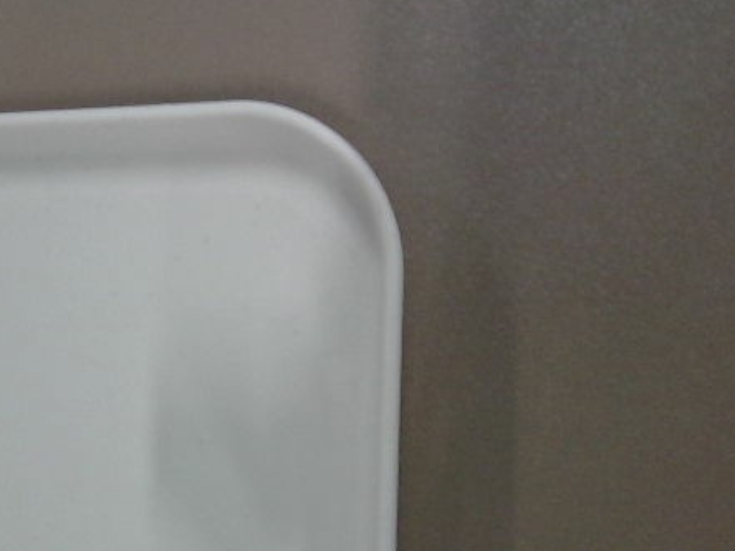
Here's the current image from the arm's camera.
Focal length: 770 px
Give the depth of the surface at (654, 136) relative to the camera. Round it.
About 15 cm.
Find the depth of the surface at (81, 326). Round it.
About 17 cm from the camera.
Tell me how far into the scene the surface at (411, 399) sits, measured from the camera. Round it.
Somewhere near 16 cm.
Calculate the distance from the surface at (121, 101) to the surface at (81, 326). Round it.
They're about 5 cm apart.
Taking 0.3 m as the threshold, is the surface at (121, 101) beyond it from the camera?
No.
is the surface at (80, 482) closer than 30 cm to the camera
Yes.
